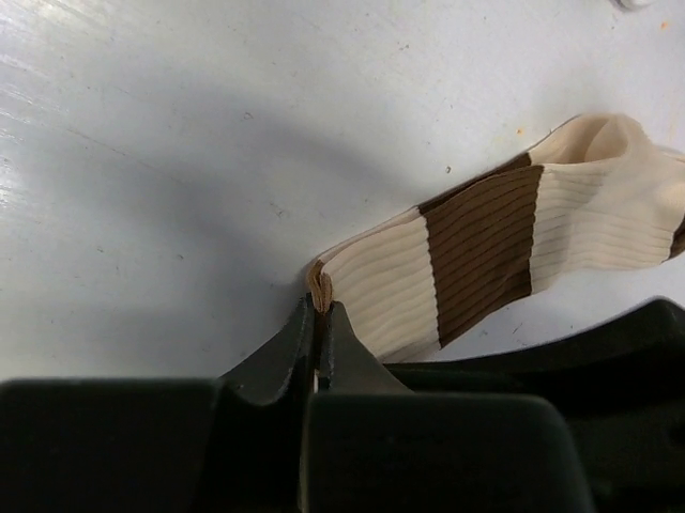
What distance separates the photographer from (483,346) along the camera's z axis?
9.33 inches

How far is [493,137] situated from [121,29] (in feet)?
0.47

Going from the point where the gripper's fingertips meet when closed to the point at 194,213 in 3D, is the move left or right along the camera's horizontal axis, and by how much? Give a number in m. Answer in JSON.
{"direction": "left", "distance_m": 0.039}

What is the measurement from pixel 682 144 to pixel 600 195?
0.10 meters

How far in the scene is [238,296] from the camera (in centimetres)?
14.7

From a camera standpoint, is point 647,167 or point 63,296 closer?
point 63,296

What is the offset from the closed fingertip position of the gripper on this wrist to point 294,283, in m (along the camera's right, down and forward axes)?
(-0.011, -0.008, 0.008)

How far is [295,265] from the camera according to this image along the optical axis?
15.4cm

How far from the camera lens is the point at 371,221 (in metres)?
0.17

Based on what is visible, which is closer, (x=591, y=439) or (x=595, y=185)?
(x=591, y=439)

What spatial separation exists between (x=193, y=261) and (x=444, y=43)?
118 mm

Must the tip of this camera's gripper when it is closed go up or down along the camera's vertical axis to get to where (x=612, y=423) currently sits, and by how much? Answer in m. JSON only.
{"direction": "down", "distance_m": 0.029}

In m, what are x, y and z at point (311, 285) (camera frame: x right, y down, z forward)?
(-0.011, 0.010, 0.154)

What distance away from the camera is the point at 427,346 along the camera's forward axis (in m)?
0.20

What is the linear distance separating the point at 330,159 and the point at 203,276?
58 millimetres

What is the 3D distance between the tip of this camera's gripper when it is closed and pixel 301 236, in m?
0.03

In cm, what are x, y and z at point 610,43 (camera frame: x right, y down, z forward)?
(12.9, -10.4, 19.8)

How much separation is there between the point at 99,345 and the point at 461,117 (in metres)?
0.15

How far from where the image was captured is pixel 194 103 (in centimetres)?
11.8

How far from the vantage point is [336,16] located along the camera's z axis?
5.08 inches

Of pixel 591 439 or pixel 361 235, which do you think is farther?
pixel 361 235

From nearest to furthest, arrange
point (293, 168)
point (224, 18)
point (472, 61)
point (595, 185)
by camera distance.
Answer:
point (224, 18) → point (293, 168) → point (472, 61) → point (595, 185)

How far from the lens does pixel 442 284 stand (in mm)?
188

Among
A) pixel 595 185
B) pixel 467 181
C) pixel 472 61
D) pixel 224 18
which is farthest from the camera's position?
pixel 595 185

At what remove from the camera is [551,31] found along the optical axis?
0.580 ft

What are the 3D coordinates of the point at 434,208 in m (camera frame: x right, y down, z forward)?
(0.039, -0.021, 0.178)

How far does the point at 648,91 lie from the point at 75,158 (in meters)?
0.28
